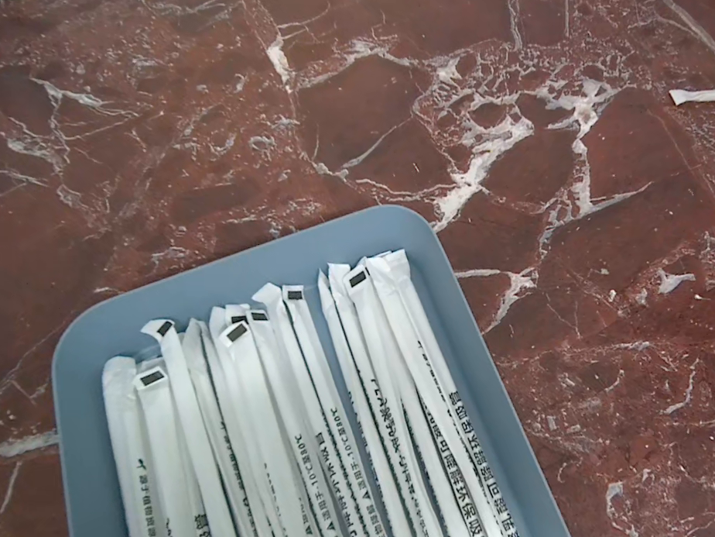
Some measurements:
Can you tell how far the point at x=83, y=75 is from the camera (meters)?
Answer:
0.395m
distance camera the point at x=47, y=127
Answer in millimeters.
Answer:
378mm
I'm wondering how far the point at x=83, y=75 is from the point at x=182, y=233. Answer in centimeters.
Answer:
14.6cm
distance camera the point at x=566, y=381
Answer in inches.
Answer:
10.4in
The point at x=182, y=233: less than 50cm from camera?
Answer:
Yes
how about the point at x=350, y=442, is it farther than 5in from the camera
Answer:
Yes
